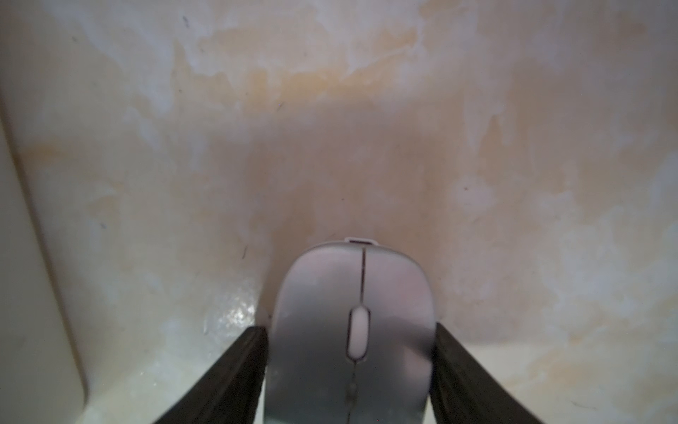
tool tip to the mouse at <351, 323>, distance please 23mm.
